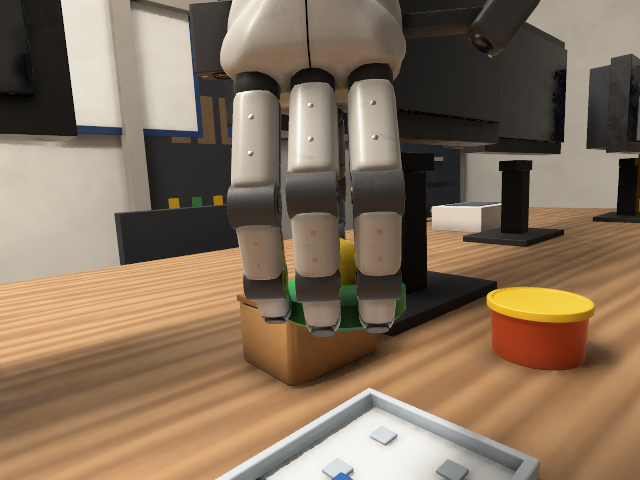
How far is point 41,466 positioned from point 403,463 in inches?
10.49

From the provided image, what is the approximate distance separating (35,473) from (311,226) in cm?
30.9

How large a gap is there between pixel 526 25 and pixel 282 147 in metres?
2.341

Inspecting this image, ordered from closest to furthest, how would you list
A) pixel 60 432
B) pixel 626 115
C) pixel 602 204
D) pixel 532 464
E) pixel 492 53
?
pixel 492 53, pixel 532 464, pixel 60 432, pixel 626 115, pixel 602 204

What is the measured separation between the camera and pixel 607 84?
1.426 metres

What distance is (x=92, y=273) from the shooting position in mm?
1015

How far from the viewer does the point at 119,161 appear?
2.505m

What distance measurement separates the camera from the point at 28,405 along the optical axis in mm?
390

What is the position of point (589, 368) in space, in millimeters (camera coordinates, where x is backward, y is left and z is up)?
(-413, -275, -131)

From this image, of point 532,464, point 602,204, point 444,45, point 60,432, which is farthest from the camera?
point 602,204

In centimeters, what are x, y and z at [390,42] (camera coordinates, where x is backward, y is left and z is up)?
(-15.2, -2.6, 7.4)

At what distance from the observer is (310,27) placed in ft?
0.480

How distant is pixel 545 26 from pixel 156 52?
2.976 meters

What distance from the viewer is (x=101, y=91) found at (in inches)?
92.20

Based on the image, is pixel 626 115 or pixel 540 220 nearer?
pixel 626 115

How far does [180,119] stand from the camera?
265.5cm

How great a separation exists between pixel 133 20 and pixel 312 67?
2821 millimetres

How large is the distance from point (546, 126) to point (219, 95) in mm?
2227

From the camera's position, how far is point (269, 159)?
0.151m

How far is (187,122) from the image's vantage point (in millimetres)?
2688

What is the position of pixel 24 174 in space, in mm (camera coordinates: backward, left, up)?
(-2199, 1607, 356)

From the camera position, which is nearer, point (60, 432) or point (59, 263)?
point (60, 432)

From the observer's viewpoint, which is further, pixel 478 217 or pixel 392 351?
pixel 478 217
